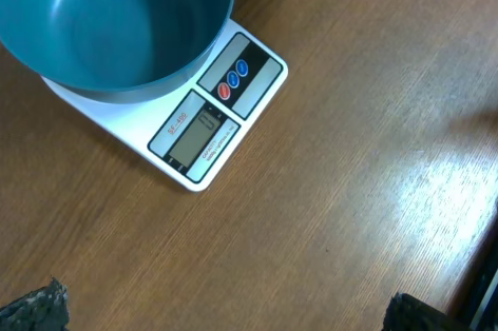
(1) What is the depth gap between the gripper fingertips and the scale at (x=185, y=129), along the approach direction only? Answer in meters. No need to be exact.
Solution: 0.22
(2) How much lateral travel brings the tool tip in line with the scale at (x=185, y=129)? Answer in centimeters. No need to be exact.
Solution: left: 4
